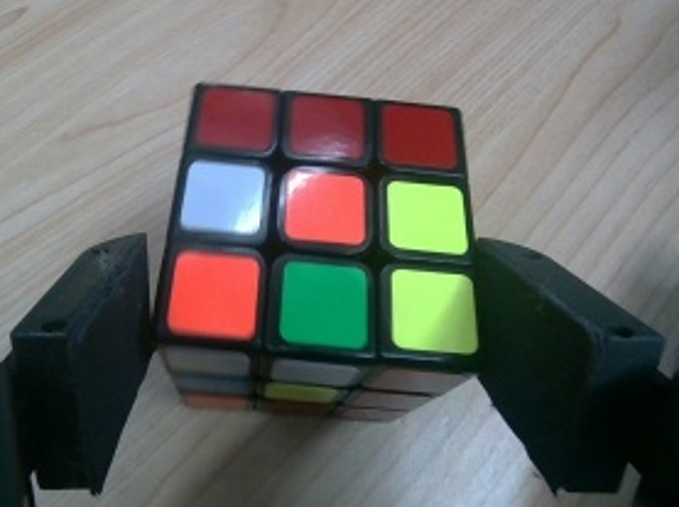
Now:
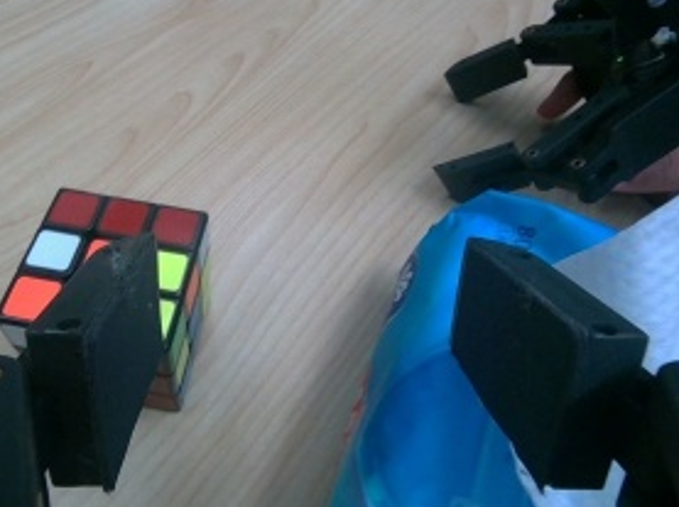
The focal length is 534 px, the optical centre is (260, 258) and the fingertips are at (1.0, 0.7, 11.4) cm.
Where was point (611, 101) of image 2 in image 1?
out of view
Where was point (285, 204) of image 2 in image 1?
[507, 132]
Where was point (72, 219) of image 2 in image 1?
[236, 136]
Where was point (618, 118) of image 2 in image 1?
out of view
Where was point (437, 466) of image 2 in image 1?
out of view
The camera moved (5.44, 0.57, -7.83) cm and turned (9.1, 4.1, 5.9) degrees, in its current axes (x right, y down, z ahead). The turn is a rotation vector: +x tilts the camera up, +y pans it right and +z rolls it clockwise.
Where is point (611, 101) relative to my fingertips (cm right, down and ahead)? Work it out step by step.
Match in image 1: out of view, so can't triangulate
Estimated depth ≈ 22.3 cm
Right of the camera = (x - centre x) × depth / focal length = (611 - 260) × 22.3 / 534 = 14.7 cm
Down from the camera = (y - centre y) × depth / focal length = (101 - 258) × 22.3 / 534 = -6.6 cm
From the fingertips = (right, down, depth) - fingertips = (14.7, -6.6, 22.3) - (1.0, 0.7, 11.4) = (13.7, -7.3, 10.9) cm
Between the fingers? no
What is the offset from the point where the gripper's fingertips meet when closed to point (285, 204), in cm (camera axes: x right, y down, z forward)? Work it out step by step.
Match in image 1: (507, 132)
Lens distortion: small
Corrected for the turn = (507, 132) rotated by (-9.1, -4.1, -5.9) degrees = (447, 200)
Parallax in x = 447 - 285 = 162 px
Pixels from centre = 447 - 260 = 187 px
Depth = (focal length × move right - pixels from centre × move ahead) / parallax = (534 × 5.44 - 187 × (-7.83)) / 162 = (2904.96 - (-1464.21)) / 162 = 4369.17 / 162 = 27.0 cm
Right of the camera = (x - centre x) × depth / focal length = (285 - 260) × 27.0 / 534 = 1.3 cm
Down from the camera = (y - centre y) × depth / focal length = (204 - 258) × 27.0 / 534 = -2.7 cm
From the fingertips = (right, down, depth) - fingertips = (1.3, -2.7, 27.0) - (1.0, 0.7, 11.4) = (0.3, -3.4, 15.6) cm
Between the fingers? no
